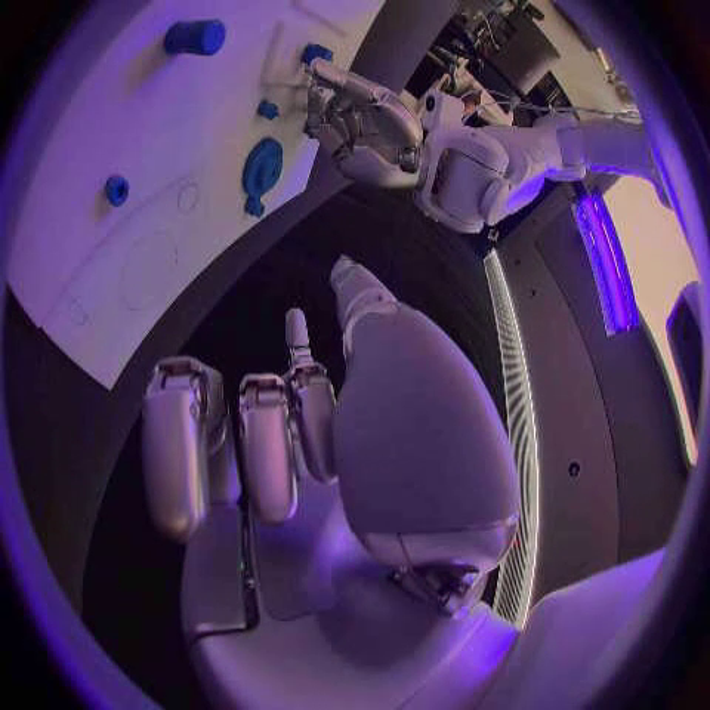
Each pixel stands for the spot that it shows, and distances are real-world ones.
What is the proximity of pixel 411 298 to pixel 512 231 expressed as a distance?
239.0cm

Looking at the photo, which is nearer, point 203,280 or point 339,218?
point 203,280

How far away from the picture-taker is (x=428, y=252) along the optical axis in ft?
4.833

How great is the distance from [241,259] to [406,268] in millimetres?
1129

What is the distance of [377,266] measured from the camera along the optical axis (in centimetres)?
109.9

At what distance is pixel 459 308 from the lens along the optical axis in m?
1.405

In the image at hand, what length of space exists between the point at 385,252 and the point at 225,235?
1.119m

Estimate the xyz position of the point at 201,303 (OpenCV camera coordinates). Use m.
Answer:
(-0.223, -0.062, 0.250)

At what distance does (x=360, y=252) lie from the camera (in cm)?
107.3

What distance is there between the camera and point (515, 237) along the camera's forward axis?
1.950 meters

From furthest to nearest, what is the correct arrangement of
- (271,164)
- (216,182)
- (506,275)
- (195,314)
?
(506,275)
(195,314)
(271,164)
(216,182)

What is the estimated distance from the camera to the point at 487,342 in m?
1.468

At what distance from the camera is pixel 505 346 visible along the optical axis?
1.501m

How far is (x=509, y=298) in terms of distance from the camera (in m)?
1.681

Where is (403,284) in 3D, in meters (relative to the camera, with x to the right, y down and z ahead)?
(0.324, -0.340, 1.154)

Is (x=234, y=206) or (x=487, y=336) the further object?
(x=487, y=336)

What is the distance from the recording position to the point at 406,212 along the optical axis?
1.561 m

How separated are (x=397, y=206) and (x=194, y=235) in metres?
1.751

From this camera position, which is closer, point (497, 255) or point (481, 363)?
point (481, 363)

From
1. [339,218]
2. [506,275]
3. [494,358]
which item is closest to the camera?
[339,218]

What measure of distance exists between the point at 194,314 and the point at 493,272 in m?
2.846

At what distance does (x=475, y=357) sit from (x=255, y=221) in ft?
4.895

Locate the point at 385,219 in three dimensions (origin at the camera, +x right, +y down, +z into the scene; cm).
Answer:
(26.5, -80.0, 133.5)
